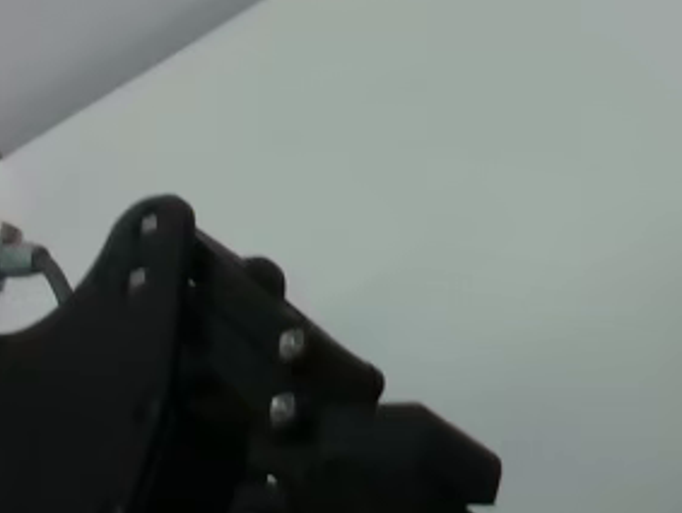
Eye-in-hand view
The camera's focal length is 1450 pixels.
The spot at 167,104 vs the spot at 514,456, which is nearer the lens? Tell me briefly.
The spot at 514,456.
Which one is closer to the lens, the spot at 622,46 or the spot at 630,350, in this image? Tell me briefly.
That would be the spot at 630,350.
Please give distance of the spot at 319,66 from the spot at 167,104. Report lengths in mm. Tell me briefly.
Around 74 millimetres, point to point.
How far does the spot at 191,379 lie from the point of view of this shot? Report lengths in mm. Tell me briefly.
Maybe 203 millimetres.
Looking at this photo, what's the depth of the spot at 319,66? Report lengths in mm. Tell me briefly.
634 millimetres from the camera.
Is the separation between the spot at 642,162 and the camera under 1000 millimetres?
Yes
